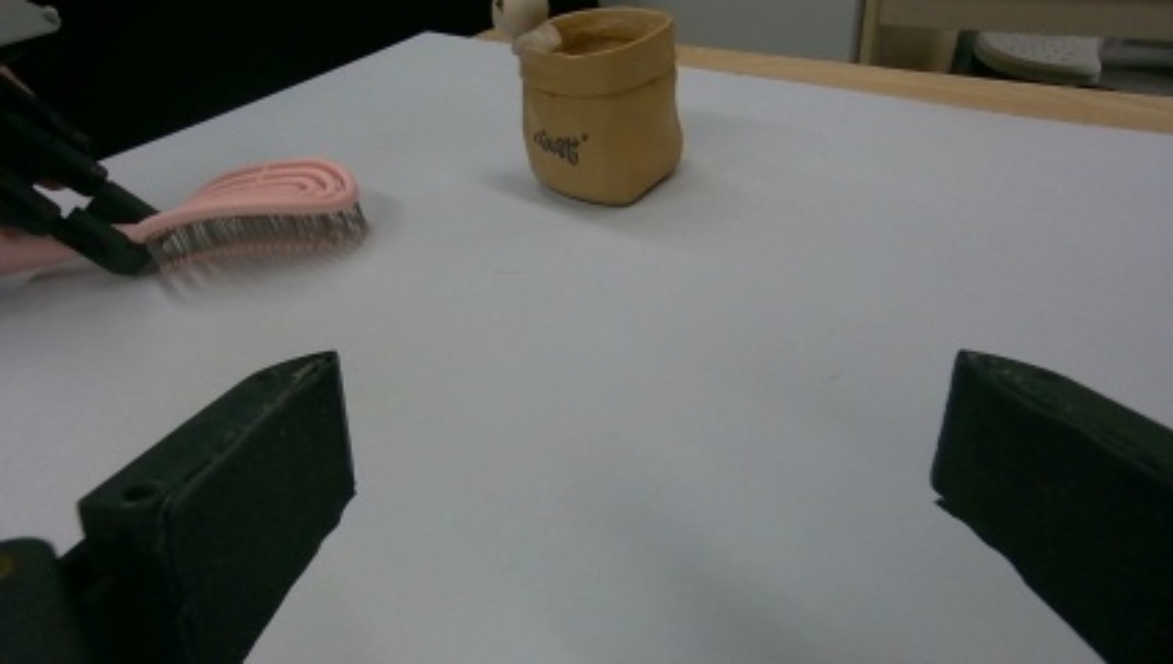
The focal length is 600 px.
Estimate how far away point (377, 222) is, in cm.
34.1
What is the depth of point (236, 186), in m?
0.333
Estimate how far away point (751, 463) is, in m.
0.183
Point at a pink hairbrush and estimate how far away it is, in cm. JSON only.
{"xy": [278, 206], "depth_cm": 30.4}
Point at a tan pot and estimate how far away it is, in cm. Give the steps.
Position in the image: (604, 139)
Endpoints: (523, 110), (672, 103)
Span in pixels = sqrt((672 - 523)^2 + (110 - 103)^2) = 149 px
Physical span ≈ 7.5 cm
Distance from the camera = focal length * physical span / span in pixels = 600 * 7.5 / 149 = 30.2 cm
